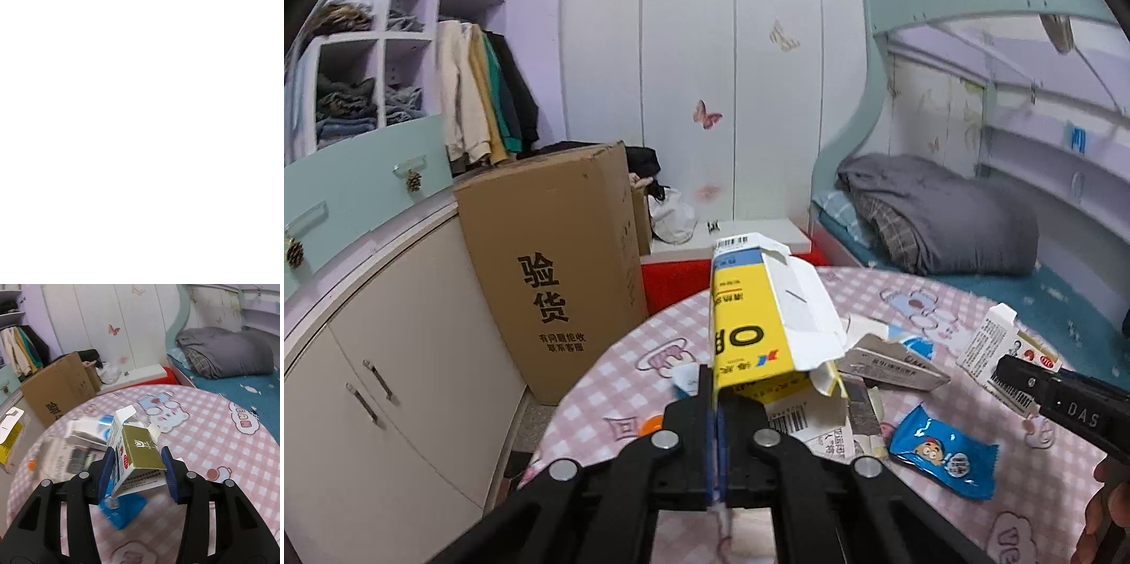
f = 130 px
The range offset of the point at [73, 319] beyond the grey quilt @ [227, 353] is 9.3 inches.
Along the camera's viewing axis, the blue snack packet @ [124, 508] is 5.4 inches out.
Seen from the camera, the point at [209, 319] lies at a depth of 38.7 inches.
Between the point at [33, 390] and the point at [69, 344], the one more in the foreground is the point at [33, 390].
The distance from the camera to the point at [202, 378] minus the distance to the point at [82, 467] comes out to 25.4 inches.
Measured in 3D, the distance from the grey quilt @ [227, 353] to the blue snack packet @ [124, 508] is 39.6 inches.
